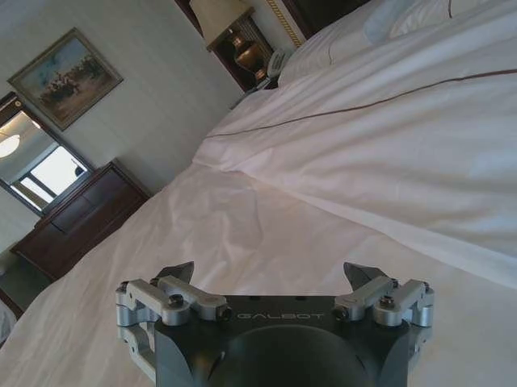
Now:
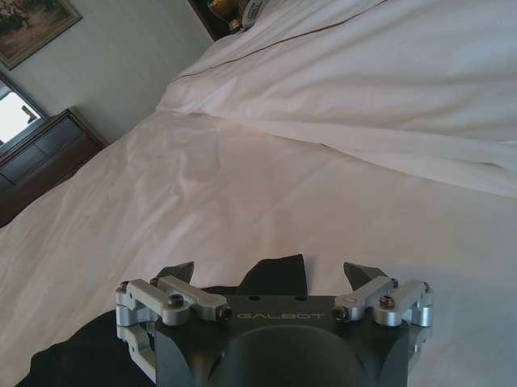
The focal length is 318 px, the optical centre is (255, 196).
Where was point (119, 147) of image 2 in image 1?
[162, 201]
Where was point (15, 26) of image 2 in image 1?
[68, 93]
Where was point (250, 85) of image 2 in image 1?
[286, 158]
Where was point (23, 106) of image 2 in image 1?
[72, 159]
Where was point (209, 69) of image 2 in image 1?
[244, 132]
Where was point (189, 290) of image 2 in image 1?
on the gripper
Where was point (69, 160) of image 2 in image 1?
[112, 208]
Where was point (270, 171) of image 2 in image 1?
[311, 243]
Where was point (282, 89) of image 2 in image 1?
[316, 168]
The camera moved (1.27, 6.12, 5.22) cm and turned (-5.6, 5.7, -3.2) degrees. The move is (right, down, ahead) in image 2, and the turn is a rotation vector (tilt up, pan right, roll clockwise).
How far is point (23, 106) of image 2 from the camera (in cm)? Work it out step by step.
Same point in image 1: (72, 159)
Lens distortion: small
Without the rotation = (72, 159) rotated by (5.6, -5.7, 3.2) degrees = (27, 111)
Shift in y = 111 − 106 = 5 px, too small to triangulate
Depth ≈ 284.9 cm
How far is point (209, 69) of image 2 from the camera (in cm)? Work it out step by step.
Same point in image 1: (244, 132)
Lens distortion: small
Without the rotation = (244, 132) rotated by (5.6, -5.7, 3.2) degrees = (216, 97)
Shift in y = 97 − 69 = 28 px
Pixels from centre = 97 − 196 = -99 px
Depth = (focal length × move down − pixels from centre × move ahead) / shift = (318 × 6.12 − (-99) × 5.22) / 28 = (1946.16 − (-516.78)) / 28 = 2462.94 / 28 = 88.0 cm
